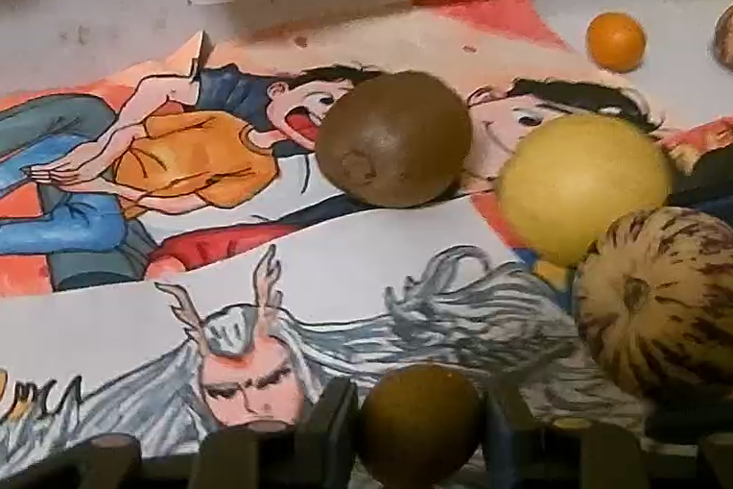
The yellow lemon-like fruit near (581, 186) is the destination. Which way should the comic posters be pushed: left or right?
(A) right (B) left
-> A
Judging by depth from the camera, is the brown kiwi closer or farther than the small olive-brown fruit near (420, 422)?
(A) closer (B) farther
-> B
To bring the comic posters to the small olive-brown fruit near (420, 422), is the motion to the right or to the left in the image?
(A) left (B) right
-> B
